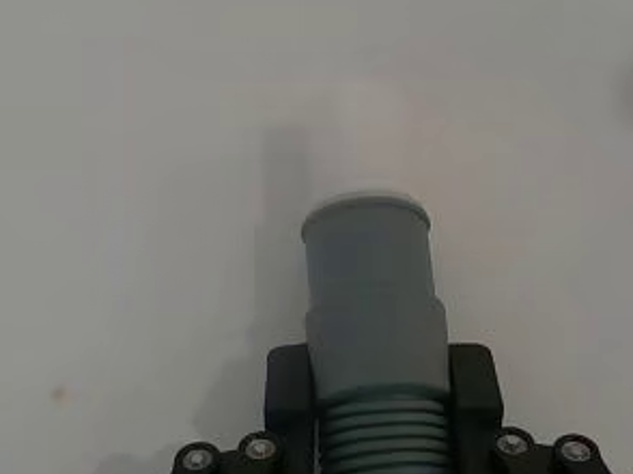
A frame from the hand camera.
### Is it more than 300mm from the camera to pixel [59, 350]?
No

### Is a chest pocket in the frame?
No

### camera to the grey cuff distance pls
159mm

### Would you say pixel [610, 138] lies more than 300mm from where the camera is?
No

